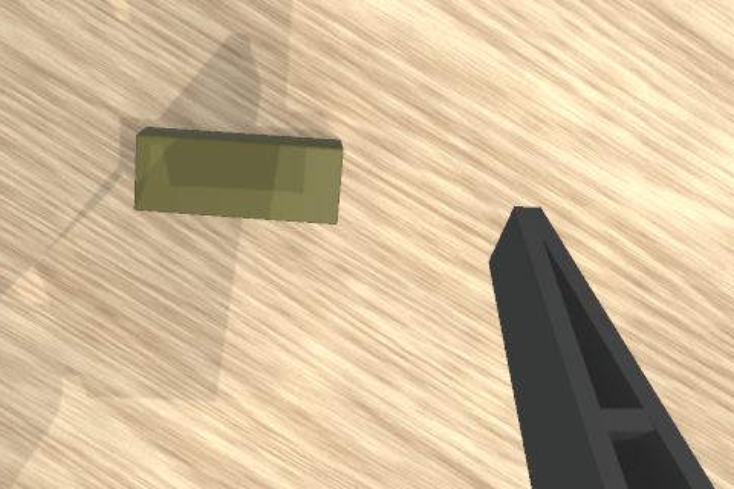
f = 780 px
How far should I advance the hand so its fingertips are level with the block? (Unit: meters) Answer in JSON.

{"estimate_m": 0.057}

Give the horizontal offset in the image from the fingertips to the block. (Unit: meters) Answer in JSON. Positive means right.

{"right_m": -0.002}

